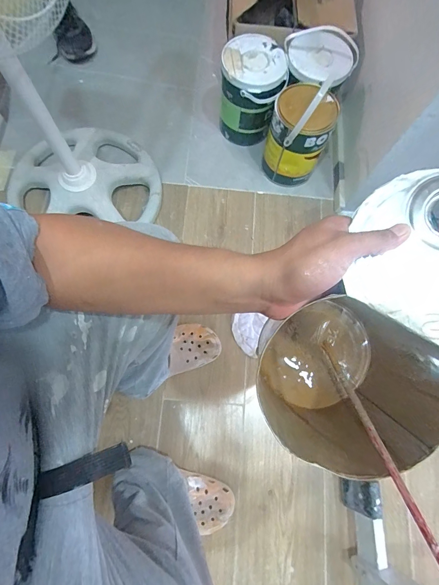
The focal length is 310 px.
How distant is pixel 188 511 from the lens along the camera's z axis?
1.803ft

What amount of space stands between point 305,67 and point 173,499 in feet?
3.498

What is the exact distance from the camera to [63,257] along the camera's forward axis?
0.274m

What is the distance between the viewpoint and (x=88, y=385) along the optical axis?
34.0cm

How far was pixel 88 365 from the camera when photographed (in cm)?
34.1

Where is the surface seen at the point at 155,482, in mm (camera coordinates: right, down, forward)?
(-130, 383, 622)

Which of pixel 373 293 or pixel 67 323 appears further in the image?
pixel 67 323

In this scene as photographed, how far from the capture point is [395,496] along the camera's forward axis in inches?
29.10

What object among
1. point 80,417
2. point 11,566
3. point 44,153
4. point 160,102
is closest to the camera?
point 11,566

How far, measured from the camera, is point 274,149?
34.13 inches

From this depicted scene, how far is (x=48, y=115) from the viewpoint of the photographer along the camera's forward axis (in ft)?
2.193

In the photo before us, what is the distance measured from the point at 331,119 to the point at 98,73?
80.7cm

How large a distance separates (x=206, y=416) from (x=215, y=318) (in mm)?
250

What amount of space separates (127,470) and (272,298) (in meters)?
0.592

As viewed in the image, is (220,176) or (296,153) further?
(220,176)

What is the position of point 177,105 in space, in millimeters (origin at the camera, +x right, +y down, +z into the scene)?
(-139, -624, 1032)

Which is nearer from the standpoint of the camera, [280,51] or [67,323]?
[67,323]

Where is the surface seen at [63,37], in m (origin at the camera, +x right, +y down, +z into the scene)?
(-0.511, -0.834, 1.011)

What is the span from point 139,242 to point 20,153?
90.9cm

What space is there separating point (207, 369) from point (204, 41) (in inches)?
44.61

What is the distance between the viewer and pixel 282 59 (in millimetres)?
822

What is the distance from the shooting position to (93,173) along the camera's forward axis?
824 mm

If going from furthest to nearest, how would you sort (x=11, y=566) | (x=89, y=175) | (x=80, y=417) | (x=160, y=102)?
(x=160, y=102)
(x=89, y=175)
(x=80, y=417)
(x=11, y=566)
